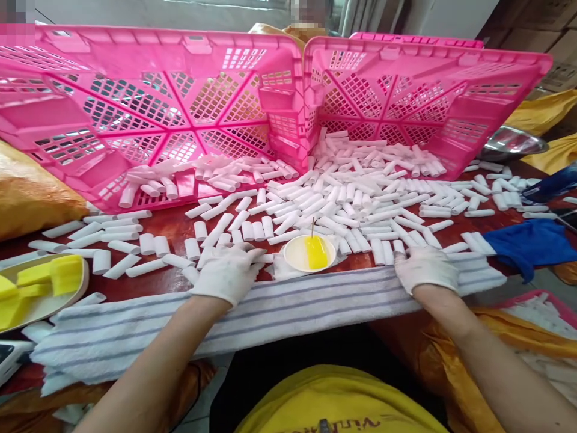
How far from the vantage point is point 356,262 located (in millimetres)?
367

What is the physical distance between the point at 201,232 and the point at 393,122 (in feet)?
2.277

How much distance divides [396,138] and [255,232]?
2.014 feet

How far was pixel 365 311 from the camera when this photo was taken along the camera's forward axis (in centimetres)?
29.2

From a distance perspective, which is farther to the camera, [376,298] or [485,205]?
[485,205]

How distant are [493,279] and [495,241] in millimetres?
132

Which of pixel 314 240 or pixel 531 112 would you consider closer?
pixel 314 240

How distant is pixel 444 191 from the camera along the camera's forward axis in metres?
0.496

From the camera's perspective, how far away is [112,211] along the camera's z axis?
470mm

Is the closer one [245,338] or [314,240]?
[245,338]

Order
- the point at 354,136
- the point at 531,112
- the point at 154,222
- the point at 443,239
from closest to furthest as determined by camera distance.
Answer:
the point at 443,239 < the point at 154,222 < the point at 354,136 < the point at 531,112

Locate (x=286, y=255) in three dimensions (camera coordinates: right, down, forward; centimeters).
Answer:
(-0.1, 9.9, 36.7)

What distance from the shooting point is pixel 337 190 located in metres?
0.479

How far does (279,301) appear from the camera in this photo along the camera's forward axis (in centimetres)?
31.5

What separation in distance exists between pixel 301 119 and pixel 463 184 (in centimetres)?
53.7

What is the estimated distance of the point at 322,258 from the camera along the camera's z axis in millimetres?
349

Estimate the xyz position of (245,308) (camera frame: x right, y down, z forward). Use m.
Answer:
(-0.068, 0.199, 0.317)

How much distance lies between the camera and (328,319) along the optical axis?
0.286 m

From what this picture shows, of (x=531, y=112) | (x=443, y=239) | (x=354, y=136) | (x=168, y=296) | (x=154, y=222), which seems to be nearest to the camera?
(x=168, y=296)

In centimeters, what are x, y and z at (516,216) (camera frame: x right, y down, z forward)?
(62.8, -0.2, 44.7)

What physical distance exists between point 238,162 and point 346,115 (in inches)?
15.07

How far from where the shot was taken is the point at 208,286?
0.936 feet

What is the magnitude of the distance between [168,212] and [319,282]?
0.409m
